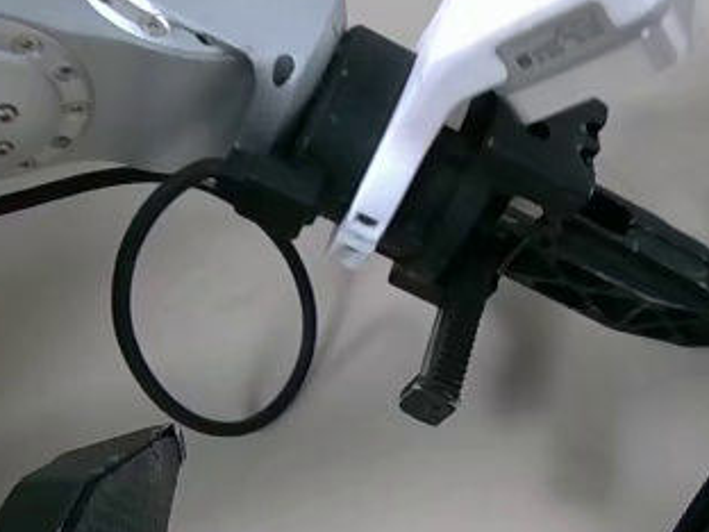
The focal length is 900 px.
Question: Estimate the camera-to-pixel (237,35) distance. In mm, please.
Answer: 208

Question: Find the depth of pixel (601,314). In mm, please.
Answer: 250

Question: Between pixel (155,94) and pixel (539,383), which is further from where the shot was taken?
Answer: pixel (539,383)

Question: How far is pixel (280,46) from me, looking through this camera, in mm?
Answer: 212

